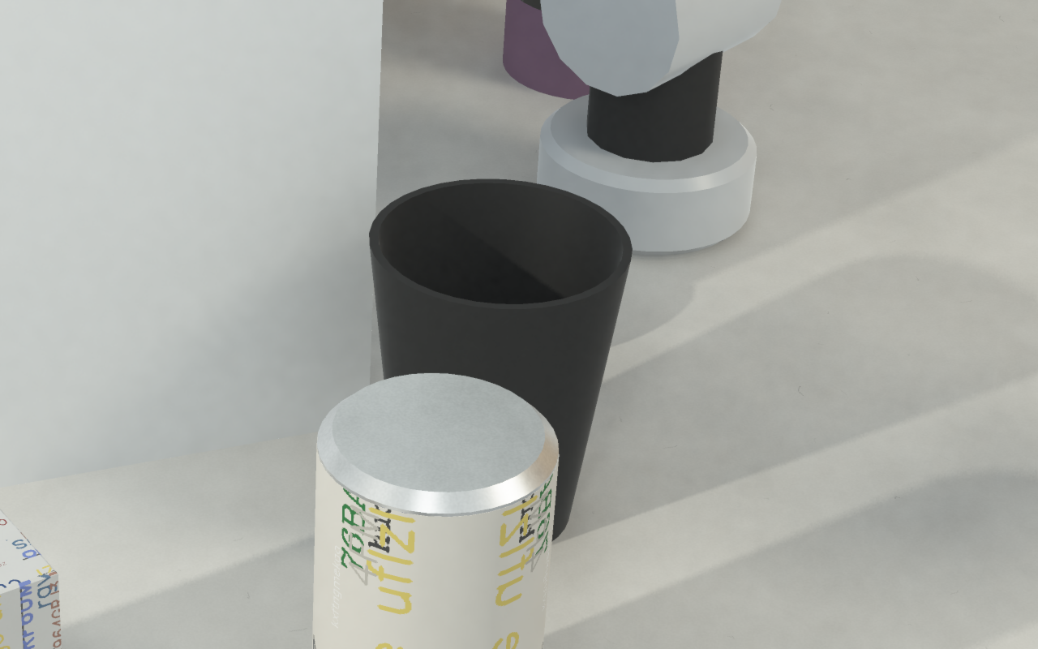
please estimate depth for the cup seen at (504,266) Around 846 millimetres.
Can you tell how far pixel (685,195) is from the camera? Around 996 millimetres.
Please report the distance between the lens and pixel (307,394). Around 878 millimetres.
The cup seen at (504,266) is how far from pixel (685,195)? Around 169 millimetres.
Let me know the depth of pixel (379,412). Around 680 millimetres.
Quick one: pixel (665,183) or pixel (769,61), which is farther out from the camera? Pixel (769,61).
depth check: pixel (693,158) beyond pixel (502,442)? Yes.
